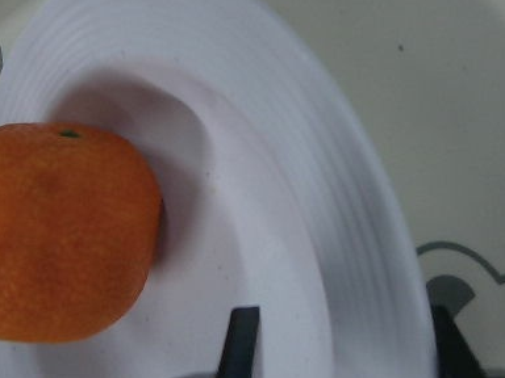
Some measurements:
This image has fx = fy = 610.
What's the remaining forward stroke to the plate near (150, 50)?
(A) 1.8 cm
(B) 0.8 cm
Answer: A
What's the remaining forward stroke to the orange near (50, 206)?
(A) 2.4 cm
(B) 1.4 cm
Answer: A
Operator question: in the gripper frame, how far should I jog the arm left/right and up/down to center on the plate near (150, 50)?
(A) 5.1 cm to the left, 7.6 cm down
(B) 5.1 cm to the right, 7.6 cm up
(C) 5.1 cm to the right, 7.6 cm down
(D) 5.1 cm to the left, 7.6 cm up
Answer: D
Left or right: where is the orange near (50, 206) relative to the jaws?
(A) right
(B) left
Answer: B
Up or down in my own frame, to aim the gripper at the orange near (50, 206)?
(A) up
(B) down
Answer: A
